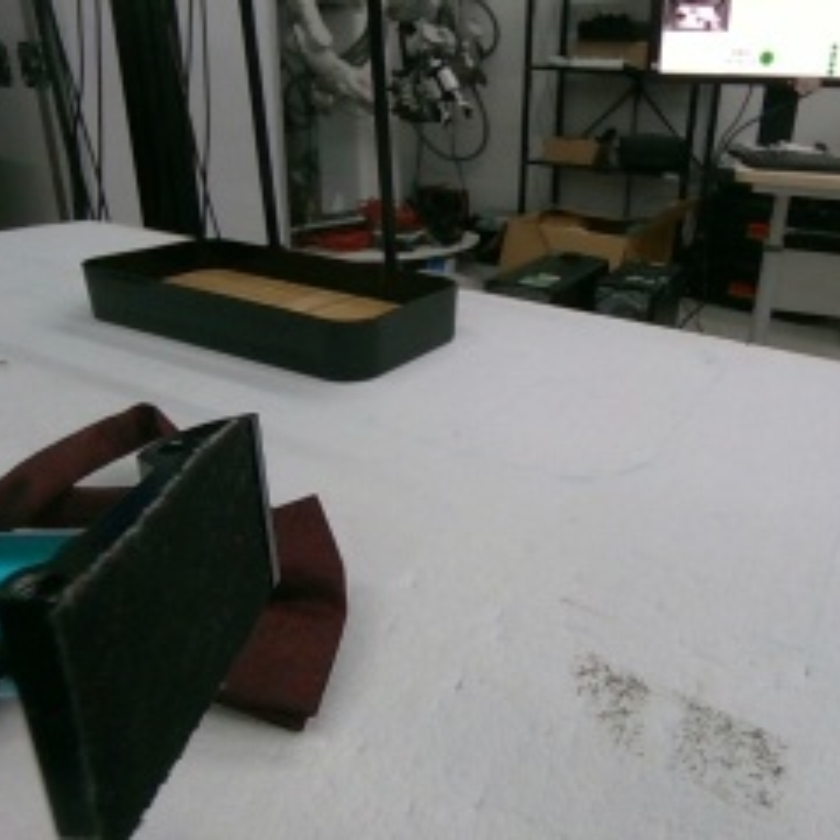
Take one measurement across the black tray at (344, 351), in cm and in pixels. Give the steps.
Real size ≈ 20.2 cm
Opposite edges: (86, 278), (449, 338)
Apparent size = √((449 − 86)² + (338 − 278)²) = 368 px
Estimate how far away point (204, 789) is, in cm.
15.3
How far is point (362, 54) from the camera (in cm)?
276.2
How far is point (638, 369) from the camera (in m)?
0.391
